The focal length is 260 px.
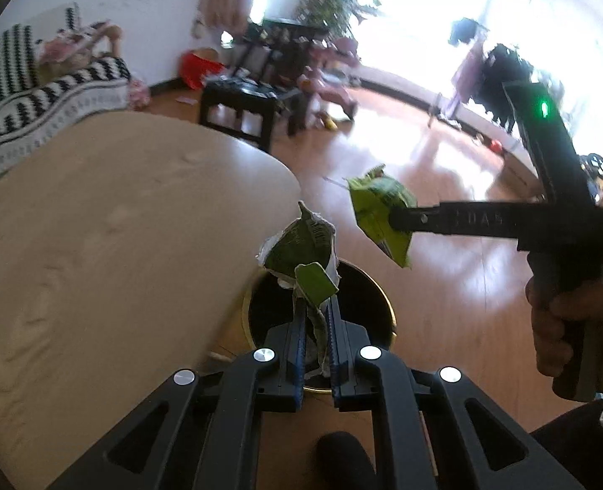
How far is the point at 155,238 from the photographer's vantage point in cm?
20.0

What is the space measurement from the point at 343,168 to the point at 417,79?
7.641ft

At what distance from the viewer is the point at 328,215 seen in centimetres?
94.5

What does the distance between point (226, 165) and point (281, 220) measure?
109mm

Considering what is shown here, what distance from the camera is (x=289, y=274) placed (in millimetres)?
129

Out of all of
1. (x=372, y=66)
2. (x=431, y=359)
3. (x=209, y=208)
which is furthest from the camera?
(x=372, y=66)

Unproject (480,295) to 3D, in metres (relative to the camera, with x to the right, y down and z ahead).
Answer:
(0.703, 0.202, 0.827)

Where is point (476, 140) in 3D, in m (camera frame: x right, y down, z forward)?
(2.103, -1.255, 2.400)

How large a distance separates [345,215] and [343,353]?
91.3cm

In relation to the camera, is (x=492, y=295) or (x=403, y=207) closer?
(x=403, y=207)

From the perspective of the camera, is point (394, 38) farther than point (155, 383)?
Yes

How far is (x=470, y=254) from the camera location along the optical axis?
3.179 ft

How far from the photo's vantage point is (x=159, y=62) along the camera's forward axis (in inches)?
54.81

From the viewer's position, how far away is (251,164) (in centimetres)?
29.6

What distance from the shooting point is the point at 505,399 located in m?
0.54

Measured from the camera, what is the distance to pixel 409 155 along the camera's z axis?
1513 mm

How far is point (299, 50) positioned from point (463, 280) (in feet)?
4.38

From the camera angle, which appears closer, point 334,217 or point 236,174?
point 236,174

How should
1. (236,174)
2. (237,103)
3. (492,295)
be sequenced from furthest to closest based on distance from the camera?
(237,103) → (492,295) → (236,174)

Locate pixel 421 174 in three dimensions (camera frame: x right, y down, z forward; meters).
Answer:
(0.704, -0.414, 1.370)

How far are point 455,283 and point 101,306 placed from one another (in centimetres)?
101.0

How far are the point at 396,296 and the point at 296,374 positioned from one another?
30.02 inches

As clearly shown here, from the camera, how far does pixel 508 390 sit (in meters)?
0.56
